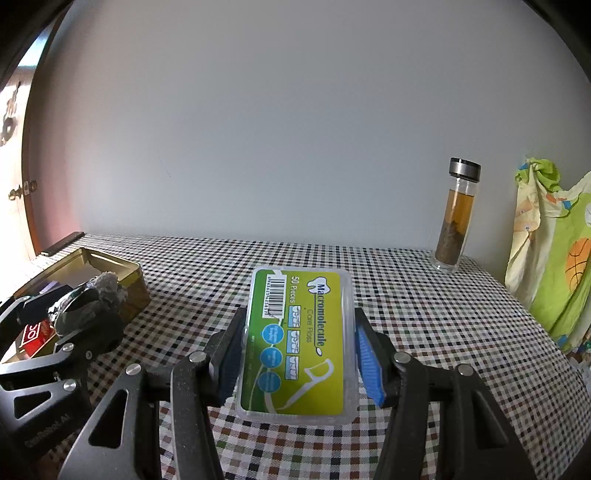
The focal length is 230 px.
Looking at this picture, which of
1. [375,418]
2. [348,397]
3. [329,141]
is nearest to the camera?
[348,397]

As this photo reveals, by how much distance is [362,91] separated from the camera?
0.335 metres

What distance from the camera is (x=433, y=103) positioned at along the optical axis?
1.070ft

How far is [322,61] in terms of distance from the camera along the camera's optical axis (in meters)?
0.314

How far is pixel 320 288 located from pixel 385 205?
376 mm

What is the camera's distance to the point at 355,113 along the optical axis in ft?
1.166

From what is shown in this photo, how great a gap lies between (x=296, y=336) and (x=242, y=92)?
44.4 cm

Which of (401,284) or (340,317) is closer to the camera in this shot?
(340,317)

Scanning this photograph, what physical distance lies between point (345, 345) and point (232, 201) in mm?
408

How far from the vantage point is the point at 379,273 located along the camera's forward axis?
358mm

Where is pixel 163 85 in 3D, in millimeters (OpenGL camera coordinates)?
(-302, 377, -332)

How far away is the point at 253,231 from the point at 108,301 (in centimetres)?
37.1

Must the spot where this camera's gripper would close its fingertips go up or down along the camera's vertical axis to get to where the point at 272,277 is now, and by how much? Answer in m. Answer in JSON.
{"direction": "up", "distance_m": 0.025}

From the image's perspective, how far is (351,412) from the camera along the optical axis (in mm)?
74

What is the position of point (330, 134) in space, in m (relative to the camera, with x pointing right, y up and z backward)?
(0.060, 0.221, -0.377)

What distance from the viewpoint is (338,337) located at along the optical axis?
0.307 ft

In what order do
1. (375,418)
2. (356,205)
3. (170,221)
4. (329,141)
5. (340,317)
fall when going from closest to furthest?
1. (340,317)
2. (375,418)
3. (329,141)
4. (356,205)
5. (170,221)

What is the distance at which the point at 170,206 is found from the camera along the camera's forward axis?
0.451 metres

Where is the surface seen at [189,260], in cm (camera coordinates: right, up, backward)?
(-19.0, -1.1, -36.6)

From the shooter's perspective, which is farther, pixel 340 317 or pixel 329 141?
pixel 329 141

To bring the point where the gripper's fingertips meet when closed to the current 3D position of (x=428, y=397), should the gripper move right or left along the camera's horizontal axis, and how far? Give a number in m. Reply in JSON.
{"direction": "right", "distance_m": 0.039}

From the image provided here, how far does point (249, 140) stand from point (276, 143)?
5.4 centimetres

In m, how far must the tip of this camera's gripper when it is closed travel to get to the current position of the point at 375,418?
0.112

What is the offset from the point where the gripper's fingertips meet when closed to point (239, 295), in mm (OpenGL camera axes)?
(-77, -18, -156)

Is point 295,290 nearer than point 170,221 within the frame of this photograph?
Yes

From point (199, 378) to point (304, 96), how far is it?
44.2cm

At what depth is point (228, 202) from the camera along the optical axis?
0.441 metres
